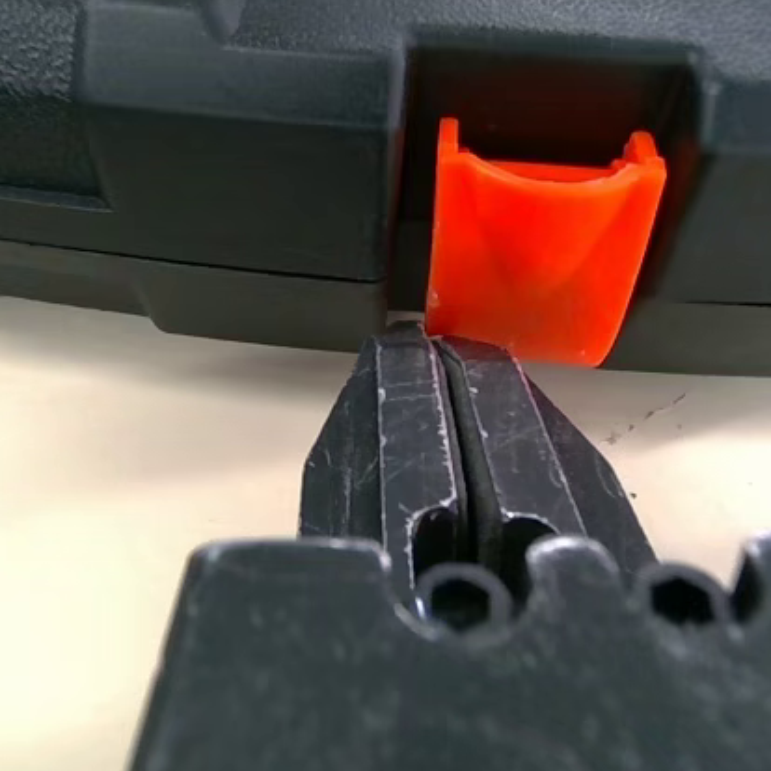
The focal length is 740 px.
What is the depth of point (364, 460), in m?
0.066
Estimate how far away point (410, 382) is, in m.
0.079
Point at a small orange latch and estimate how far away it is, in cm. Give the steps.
Position in the image: (539, 244)
Endpoints: (435, 235), (645, 251)
Size in the image = sqrt((645 - 435)^2 + (251 - 235)^2) = 211 px
Physical size: about 2.6 cm
Distance from the camera = focal length * physical size / size in the image = 740 * 2.6 / 211 = 9.1 cm
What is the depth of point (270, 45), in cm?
8.4
